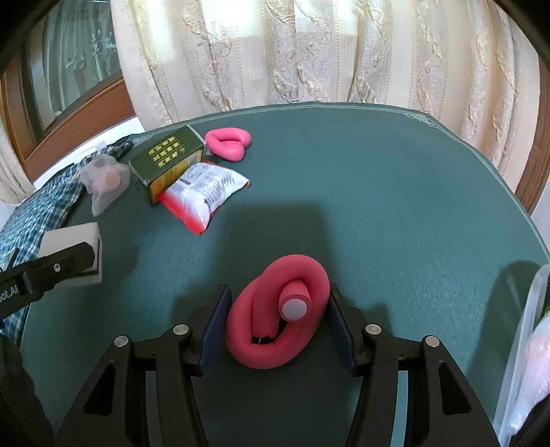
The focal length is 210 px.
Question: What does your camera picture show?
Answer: A black gripper reaches towards a looped pink object on a dark green table, with a few small packets and other items further back in front of pale curtains.

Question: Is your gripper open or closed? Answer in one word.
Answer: Open

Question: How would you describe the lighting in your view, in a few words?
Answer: Bright daylight through the curtains

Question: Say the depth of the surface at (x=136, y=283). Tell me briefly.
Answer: The surface at (x=136, y=283) sits about 5.6 in away.

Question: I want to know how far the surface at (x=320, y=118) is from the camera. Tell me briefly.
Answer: The surface at (x=320, y=118) sits about 13.4 in away.

